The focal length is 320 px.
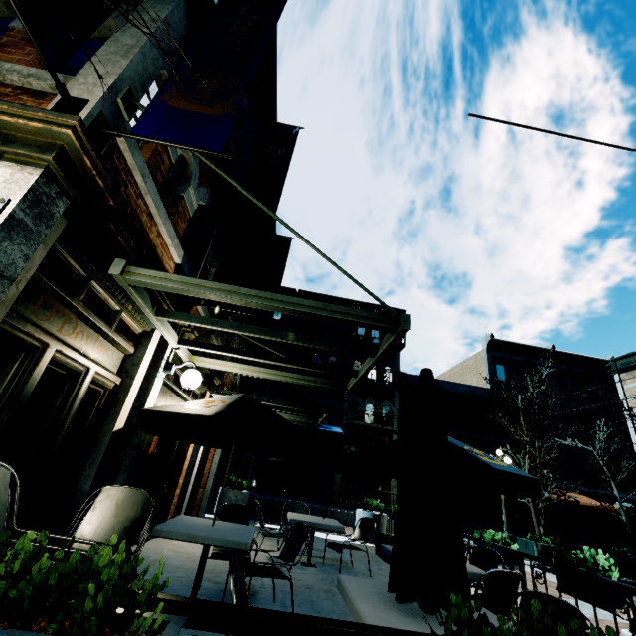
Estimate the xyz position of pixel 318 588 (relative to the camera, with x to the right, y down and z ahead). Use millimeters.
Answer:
(8, 4408, 5176)

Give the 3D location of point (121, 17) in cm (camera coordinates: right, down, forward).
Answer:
(-208, -318, 337)

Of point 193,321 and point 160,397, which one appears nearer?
point 193,321

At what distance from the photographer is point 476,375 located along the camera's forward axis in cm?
2730

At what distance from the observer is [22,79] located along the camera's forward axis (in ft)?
8.82

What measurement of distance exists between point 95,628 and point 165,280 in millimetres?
2695

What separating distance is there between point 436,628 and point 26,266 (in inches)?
146

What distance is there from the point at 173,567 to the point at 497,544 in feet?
18.0

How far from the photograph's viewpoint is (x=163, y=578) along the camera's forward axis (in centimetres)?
451

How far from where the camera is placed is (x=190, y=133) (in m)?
2.74

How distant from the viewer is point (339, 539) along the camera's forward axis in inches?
399

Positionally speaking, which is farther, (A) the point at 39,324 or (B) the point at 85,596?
(A) the point at 39,324

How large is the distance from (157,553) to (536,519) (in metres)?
14.0

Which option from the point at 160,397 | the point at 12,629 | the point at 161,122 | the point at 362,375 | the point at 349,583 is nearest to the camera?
the point at 12,629

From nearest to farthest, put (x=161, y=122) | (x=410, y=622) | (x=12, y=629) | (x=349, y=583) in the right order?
1. (x=12, y=629)
2. (x=410, y=622)
3. (x=349, y=583)
4. (x=161, y=122)

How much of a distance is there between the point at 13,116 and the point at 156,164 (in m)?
1.81

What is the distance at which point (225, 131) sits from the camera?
280cm

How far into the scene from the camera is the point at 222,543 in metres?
3.66

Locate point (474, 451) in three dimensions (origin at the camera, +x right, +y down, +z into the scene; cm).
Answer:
(222, 189, 451)

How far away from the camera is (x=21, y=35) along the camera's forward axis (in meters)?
3.06

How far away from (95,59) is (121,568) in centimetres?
378

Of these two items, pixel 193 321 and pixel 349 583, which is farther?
pixel 193 321

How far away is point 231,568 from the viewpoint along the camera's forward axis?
6.97ft
